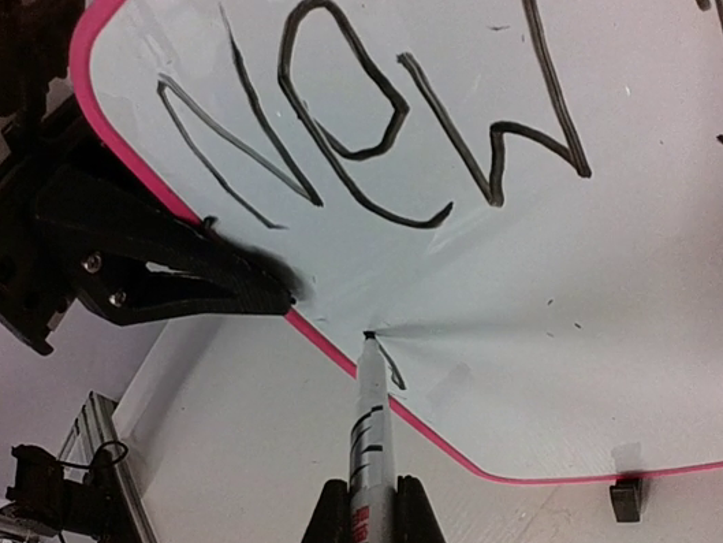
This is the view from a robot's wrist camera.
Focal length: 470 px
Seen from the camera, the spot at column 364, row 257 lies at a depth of 0.12 m.
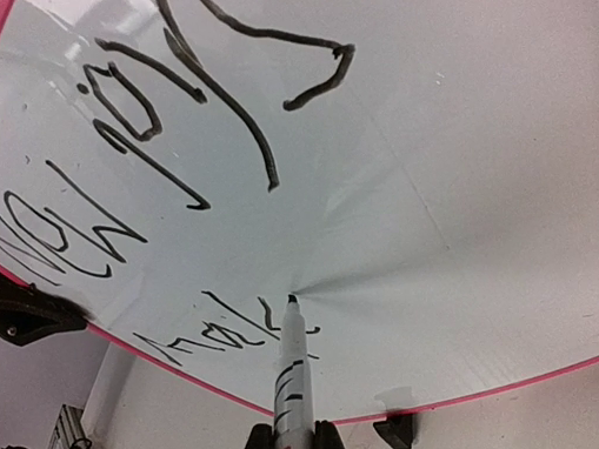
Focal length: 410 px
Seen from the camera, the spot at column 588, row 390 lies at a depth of 0.18 m.
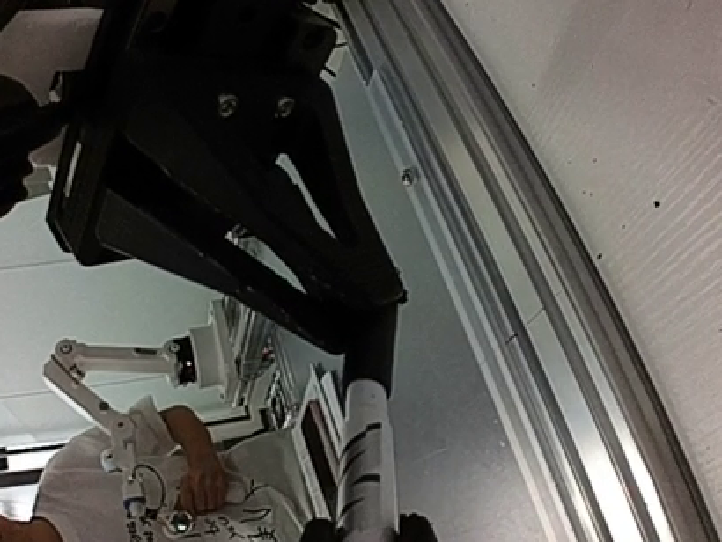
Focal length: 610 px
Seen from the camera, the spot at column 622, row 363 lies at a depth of 0.24 m.
